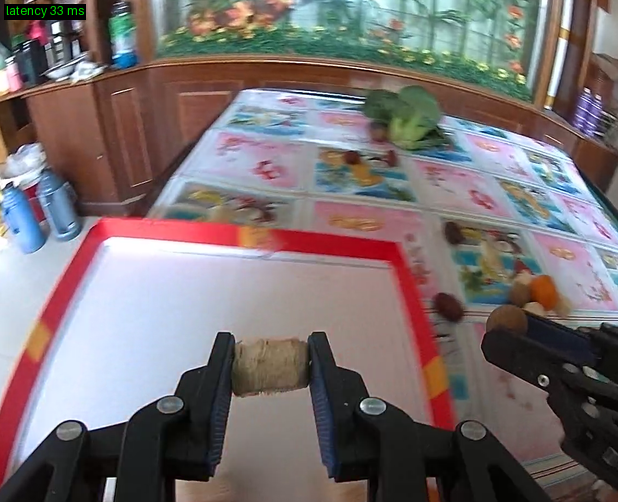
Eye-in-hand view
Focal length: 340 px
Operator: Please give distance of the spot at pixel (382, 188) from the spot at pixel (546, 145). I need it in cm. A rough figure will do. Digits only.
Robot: 56
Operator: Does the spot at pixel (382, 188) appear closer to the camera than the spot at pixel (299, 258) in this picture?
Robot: no
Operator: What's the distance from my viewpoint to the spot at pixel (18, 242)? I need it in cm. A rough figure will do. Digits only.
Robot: 117
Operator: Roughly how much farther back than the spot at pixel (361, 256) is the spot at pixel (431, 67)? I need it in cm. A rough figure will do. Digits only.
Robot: 92
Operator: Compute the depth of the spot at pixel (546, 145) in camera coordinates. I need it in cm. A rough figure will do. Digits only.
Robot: 62
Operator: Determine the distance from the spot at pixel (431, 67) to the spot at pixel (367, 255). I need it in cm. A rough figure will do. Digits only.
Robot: 129
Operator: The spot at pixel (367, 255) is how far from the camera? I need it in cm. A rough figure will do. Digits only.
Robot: 28
